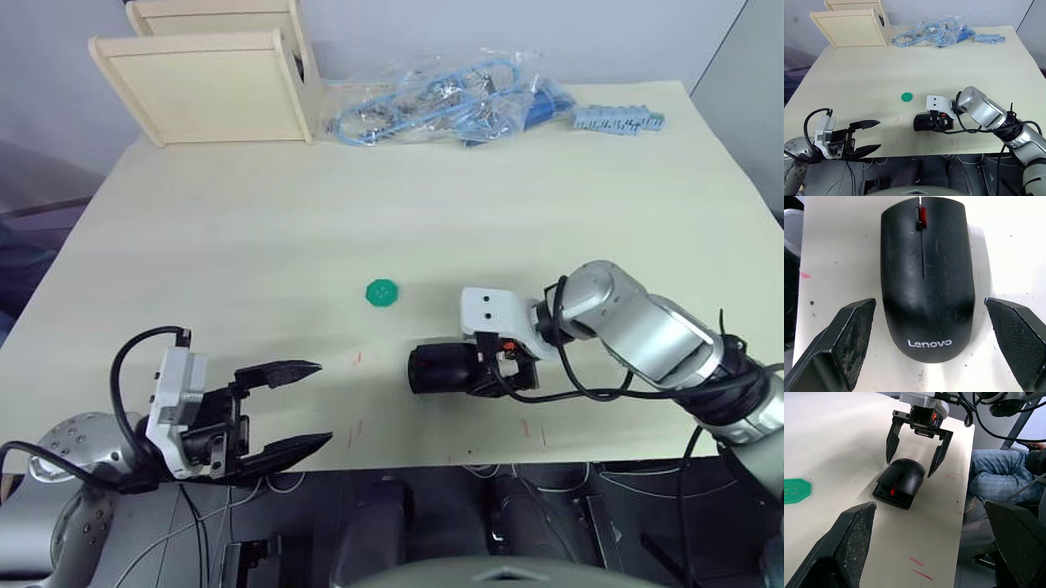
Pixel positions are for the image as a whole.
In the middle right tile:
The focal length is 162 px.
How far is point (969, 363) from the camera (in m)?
0.115
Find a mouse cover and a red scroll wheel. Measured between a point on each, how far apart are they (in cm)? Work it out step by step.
Mouse cover: at (927, 285), depth ≈ 9.3 cm
Red scroll wheel: at (923, 214), depth ≈ 9.9 cm
Gap in the image plane ≈ 4.5 cm
Depth gap = 9.9 − 9.3 = 0.6 cm
Distance = √(gap in the image plane² + depth gap²) = √(4.5² + 0.6²) = 4.5 cm
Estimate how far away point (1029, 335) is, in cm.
6.3
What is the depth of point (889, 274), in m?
0.103
